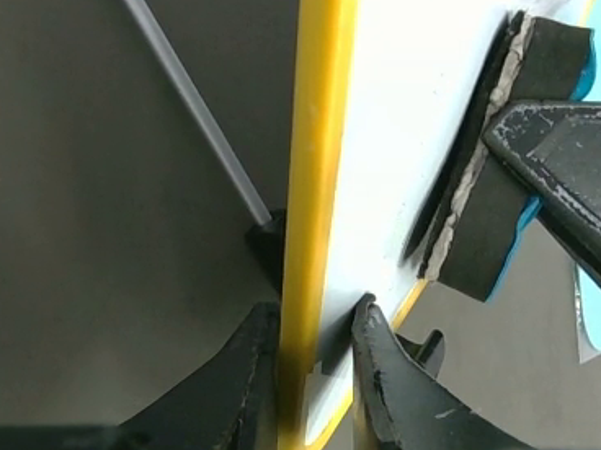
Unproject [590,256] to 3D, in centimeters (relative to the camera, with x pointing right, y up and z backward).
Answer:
(7.9, -0.9, -17.1)

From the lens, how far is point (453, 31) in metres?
0.118

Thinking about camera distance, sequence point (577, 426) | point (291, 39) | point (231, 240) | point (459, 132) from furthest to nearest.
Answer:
point (577, 426) > point (291, 39) > point (231, 240) > point (459, 132)

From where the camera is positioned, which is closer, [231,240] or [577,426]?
[231,240]

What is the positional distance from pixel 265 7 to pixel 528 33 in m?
0.086

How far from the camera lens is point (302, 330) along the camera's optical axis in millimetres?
114

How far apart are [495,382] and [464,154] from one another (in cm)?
16.8

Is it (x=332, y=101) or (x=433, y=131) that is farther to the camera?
(x=433, y=131)

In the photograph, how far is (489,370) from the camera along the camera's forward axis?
28.7 centimetres

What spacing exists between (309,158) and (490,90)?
0.081 metres

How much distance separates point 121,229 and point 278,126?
0.066 m

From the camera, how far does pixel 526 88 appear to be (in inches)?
6.11

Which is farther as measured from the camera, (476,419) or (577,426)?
(577,426)

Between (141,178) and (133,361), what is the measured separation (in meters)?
0.046

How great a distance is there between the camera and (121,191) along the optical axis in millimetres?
160

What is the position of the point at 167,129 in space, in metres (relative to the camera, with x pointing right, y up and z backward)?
(-0.036, 0.026, -0.172)

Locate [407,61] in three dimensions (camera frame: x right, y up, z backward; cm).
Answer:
(1.7, 2.6, -10.2)

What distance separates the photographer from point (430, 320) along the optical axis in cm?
25.6

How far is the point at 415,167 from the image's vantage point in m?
0.134

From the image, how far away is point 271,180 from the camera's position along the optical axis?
19.9 centimetres

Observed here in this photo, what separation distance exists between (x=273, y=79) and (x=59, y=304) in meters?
0.098

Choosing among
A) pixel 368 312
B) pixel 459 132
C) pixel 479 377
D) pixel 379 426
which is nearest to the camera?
pixel 379 426

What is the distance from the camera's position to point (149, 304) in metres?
0.163
